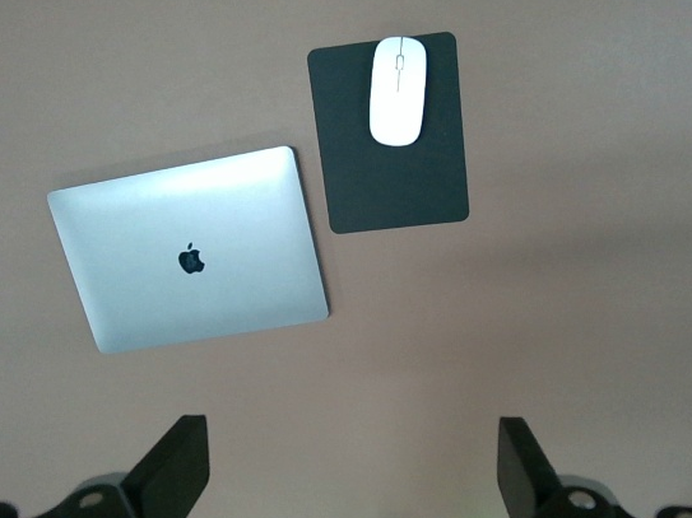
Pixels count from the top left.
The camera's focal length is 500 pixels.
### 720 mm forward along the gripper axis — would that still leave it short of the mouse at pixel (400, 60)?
No

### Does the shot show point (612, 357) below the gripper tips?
No

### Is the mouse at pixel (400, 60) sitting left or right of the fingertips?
Right

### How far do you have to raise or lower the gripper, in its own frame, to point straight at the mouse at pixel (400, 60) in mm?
Up: 237 mm

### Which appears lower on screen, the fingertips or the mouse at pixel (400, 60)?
The fingertips

